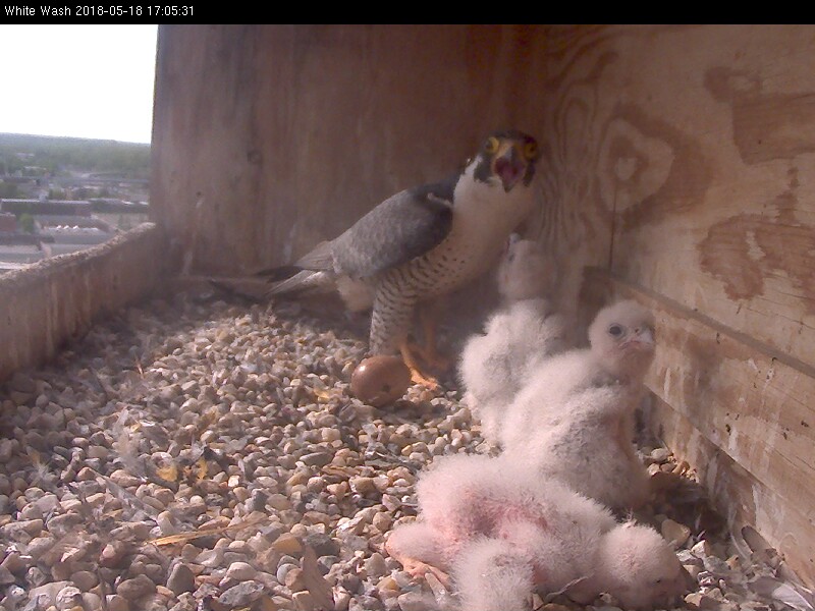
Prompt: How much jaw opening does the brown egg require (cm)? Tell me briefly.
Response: It's about 4.1 cm across.

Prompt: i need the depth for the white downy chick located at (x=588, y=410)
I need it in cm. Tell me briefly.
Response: The camera is 77.3 cm from the white downy chick located at (x=588, y=410).

